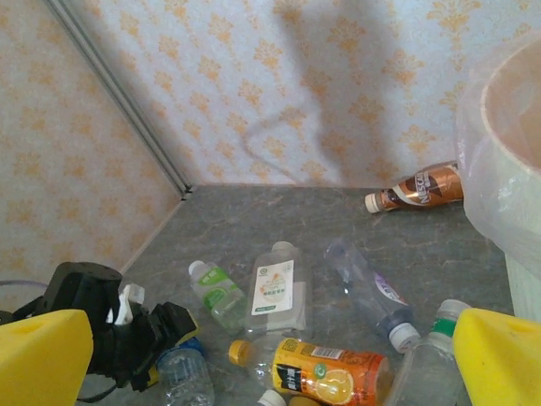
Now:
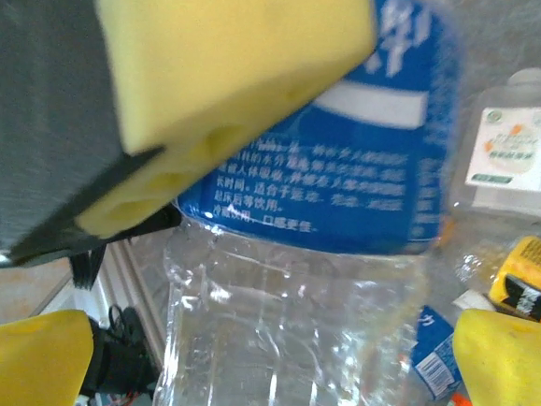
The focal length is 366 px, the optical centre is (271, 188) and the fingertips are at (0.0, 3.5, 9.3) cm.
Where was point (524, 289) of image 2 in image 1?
[287, 370]
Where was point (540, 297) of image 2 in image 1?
[295, 372]
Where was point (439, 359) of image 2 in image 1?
out of view
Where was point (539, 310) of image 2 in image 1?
[298, 381]
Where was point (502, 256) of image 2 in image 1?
[274, 354]
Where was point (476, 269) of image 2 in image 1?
[265, 370]
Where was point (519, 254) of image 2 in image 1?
[281, 349]
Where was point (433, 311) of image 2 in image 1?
out of view
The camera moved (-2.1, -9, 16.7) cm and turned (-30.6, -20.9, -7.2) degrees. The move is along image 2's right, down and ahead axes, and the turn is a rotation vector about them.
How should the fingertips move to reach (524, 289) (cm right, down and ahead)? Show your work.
Match in image 1: (287, 370)
Lens distortion: small
With the camera's turn undone = (287, 370) rotated by (30.6, 20.9, 7.2) degrees = (412, 174)
Parallax in y = 174 - 289 = -115 px
Pixels from centre = 174 - 188 = -14 px
Depth = (focal length * move down - pixels from centre * move ahead) / parallax = (366 * (-9) - (-14) * 16.7) / (-115) = (-3294 - (-233.8)) / (-115) = -3060.2 / (-115) = 26.6 cm
Right of the camera: about 18.7 cm
Down from the camera: about 7.4 cm
From the fingertips = (right, down, depth) - fingertips = (18.7, 7.4, 26.6) - (0.0, 3.5, 9.3) = (18.7, 3.9, 17.3) cm
Between the fingers? no
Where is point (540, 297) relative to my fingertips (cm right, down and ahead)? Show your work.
Match in image 1: (295, 372)
Lens distortion: small
With the camera's turn undone = (295, 372) rotated by (30.6, 20.9, 7.2) degrees = (419, 177)
Parallax in x = 419 - 540 = -121 px
Pixels from centre = 419 - 271 = 148 px
Depth = (focal length * move right - pixels from centre * move ahead) / parallax = (366 * (-2.1) - 148 * 16.7) / (-121) = (-768.6 - 2471.6) / (-121) = -3240.2 / (-121) = 26.8 cm
Right of the camera: about 20.0 cm
Down from the camera: about 8.0 cm
From the fingertips = (right, down, depth) - fingertips = (20.0, 8.0, 26.8) - (0.0, 3.5, 9.3) = (20.0, 4.5, 17.5) cm
Between the fingers? no
